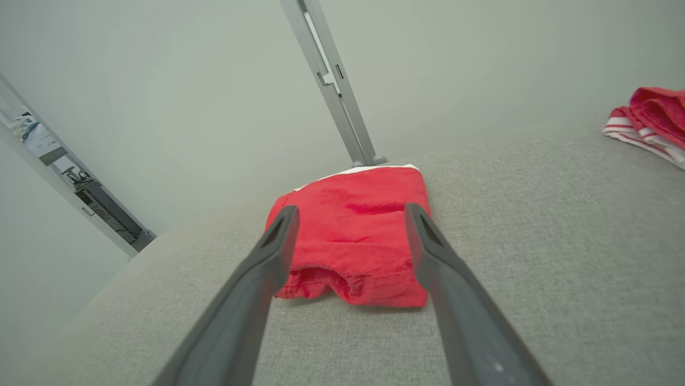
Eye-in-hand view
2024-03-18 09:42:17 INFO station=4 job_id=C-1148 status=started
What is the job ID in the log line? C-1148
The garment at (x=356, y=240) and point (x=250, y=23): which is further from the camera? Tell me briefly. It's point (x=250, y=23).
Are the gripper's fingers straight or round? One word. Straight
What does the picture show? Two grey gripper fingers point toward a folded red cloth on a grey textured surface, with another red and white cloth at the right edge and pale panels behind.
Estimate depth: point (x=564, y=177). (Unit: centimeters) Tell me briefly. 24.5 cm, roughly.
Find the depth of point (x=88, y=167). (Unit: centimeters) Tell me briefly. Estimated at 101.9 cm.
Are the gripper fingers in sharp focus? No, the gripper fingers look soft and blurry.
